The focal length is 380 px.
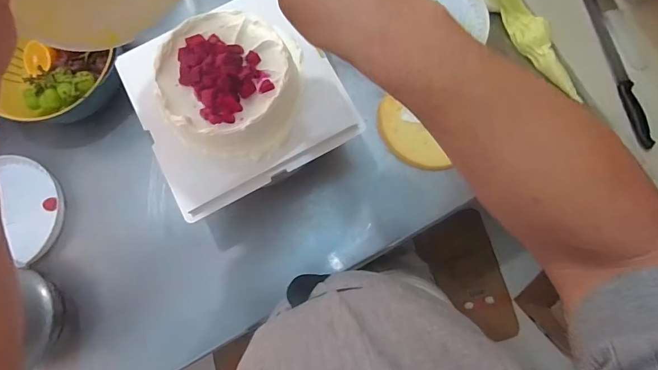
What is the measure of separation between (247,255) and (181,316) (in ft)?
0.468

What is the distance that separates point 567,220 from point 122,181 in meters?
0.722

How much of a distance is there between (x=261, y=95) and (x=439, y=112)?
323 millimetres

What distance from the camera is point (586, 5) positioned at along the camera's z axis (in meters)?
0.713

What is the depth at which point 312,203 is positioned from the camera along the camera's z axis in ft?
2.240

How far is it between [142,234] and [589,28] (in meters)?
0.901

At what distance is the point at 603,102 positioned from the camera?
0.697 meters

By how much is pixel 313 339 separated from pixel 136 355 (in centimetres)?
42.0

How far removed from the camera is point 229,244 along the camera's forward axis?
2.181 ft

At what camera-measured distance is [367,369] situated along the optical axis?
269mm

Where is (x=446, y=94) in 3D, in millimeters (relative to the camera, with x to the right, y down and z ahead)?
(67, -52, 217)

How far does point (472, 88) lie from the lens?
0.216 metres

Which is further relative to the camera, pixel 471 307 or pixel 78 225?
pixel 471 307

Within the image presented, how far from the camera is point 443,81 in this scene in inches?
8.43

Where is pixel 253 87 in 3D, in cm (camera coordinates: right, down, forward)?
(-10.0, -13.0, 50.3)

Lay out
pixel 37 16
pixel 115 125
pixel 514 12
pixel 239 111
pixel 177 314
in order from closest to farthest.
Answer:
pixel 37 16
pixel 239 111
pixel 177 314
pixel 514 12
pixel 115 125

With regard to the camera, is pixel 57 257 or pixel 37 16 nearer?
pixel 37 16

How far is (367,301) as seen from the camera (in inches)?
15.16

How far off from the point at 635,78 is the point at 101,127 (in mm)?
1030

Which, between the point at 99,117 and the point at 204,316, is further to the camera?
the point at 99,117

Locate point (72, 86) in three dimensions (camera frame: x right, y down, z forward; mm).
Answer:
(-418, -160, 613)

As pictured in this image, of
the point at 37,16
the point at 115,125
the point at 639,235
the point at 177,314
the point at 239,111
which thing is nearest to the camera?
the point at 639,235

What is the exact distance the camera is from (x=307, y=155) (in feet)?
1.836
